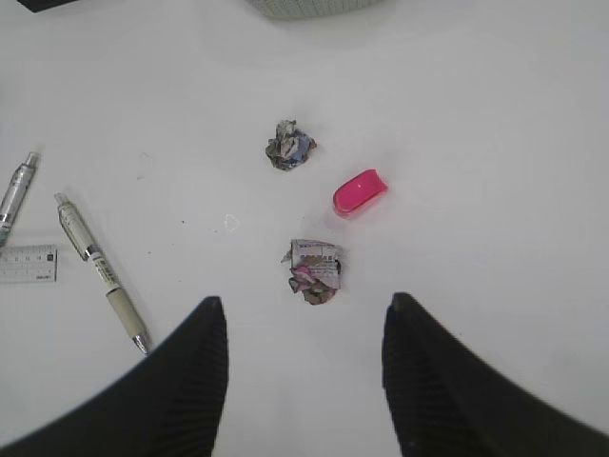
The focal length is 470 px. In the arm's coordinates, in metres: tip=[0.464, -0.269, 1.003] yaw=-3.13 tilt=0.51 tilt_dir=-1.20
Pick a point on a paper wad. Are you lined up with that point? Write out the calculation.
Paper wad: at (314, 269)
Spot straight below the gripper: (354, 258)
Offset right in the image ≈ -0.026 m
Offset up in the image ≈ -0.006 m
Image right, in the arm's axes = (cos(yaw), sin(yaw)) = (cos(-3.13), sin(-3.13)) = (-1.000, -0.012)
Image up, in the arm's axes = (-sin(yaw), cos(yaw)) = (0.012, -1.000)
Move = offset right * image right + offset up * image up = -0.026 * (-1.000, -0.012) + (-0.006) * (0.012, -1.000) = (0.026, 0.006) m
Target = tip + move = (0.464, -0.269) + (0.026, 0.006) = (0.490, -0.263) m
Distance to move = sqrt(0.026^2 + 0.006^2) = 0.027 m
Lined up (within 0.02 m)? 0.027 >= 0.02, so no
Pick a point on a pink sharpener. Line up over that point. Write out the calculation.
Pink sharpener: at (359, 190)
Spot straight below the gripper: (354, 258)
Offset right in the image ≈ 0.006 m
Offset up in the image ≈ 0.047 m
Image right, in the arm's axes = (cos(yaw), sin(yaw)) = (cos(-3.13), sin(-3.13)) = (-1.000, -0.012)
Image up, in the arm's axes = (-sin(yaw), cos(yaw)) = (0.012, -1.000)
Move = offset right * image right + offset up * image up = 0.006 * (-1.000, -0.012) + 0.047 * (0.012, -1.000) = (-0.005, -0.047) m
Target = tip + move = (0.464, -0.269) + (-0.005, -0.047) = (0.459, -0.316) m
Distance to move = sqrt((-0.005)^2 + (-0.047)^2) = 0.047 m
Lined up before the move (within 0.02 m)? 0.047 >= 0.02, so no
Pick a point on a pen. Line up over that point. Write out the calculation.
Pen: at (100, 271)
Spot straight below the gripper: (354, 258)
Offset right in the image ≈ -0.195 m
Offset up in the image ≈ -0.009 m
Image right, in the arm's axes = (cos(yaw), sin(yaw)) = (cos(-3.13), sin(-3.13)) = (-1.000, -0.012)
Image up, in the arm's axes = (-sin(yaw), cos(yaw)) = (0.012, -1.000)
Move = offset right * image right + offset up * image up = -0.195 * (-1.000, -0.012) + (-0.009) * (0.012, -1.000) = (0.195, 0.011) m
Target = tip + move = (0.464, -0.269) + (0.195, 0.011) = (0.659, -0.258) m
Distance to move = sqrt(0.195^2 + 0.011^2) = 0.195 m
Lined up before the move (within 0.02 m)? 0.195 >= 0.02, so no
